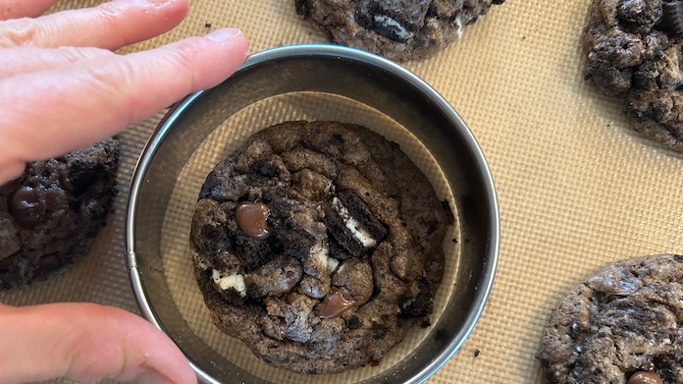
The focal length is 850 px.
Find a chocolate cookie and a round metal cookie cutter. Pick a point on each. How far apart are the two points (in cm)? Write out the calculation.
Chocolate cookie: at (318, 246), depth ≈ 24.4 cm
Round metal cookie cutter: at (338, 85), depth ≈ 26.1 cm
Difference in the image plane ≈ 4.9 cm
Depth difference = 26.1 - 24.4 = 1.7 cm
Total distance = √(difference in the image plane² + depth difference²) = √(4.9² + 1.7²) = 5.2 cm
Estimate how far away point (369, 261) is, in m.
0.25
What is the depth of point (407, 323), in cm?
25.3
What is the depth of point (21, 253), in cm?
24.8
